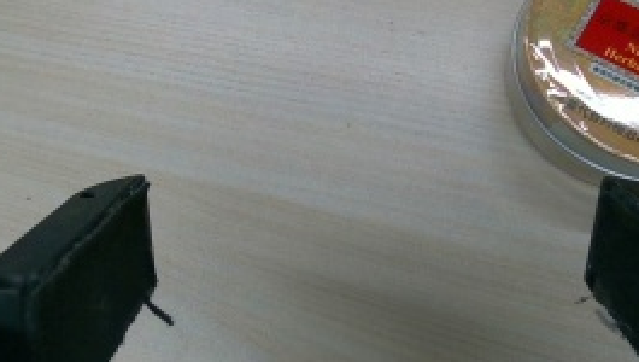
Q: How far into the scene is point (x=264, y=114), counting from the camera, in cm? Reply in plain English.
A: Roughly 16.4 cm.
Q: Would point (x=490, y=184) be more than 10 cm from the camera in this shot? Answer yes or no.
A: yes
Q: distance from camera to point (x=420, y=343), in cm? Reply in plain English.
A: I'd say 14.1 cm.
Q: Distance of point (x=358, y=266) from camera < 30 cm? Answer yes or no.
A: yes
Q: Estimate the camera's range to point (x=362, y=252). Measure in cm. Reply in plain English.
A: The depth is 14.9 cm.
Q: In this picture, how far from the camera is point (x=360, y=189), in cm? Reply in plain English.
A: It's roughly 15.4 cm from the lens.
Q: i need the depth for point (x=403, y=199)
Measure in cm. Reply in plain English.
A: Somewhere near 15.2 cm.
